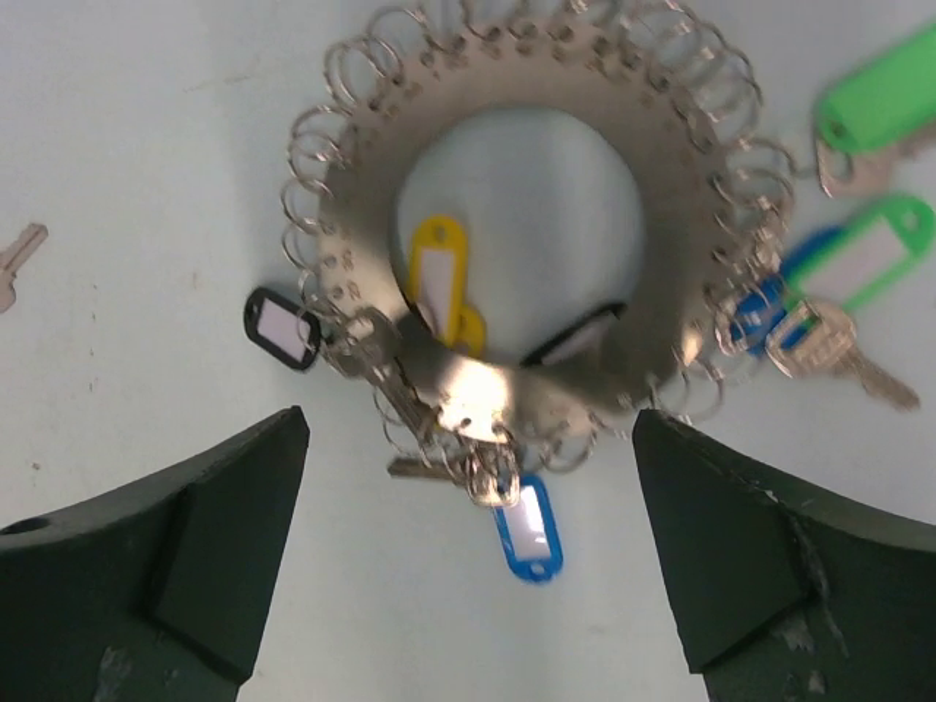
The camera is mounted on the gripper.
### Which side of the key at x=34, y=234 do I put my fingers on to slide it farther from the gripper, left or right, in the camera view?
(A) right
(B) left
A

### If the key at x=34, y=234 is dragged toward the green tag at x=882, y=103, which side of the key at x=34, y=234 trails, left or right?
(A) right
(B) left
B

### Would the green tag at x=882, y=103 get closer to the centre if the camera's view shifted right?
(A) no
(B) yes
B

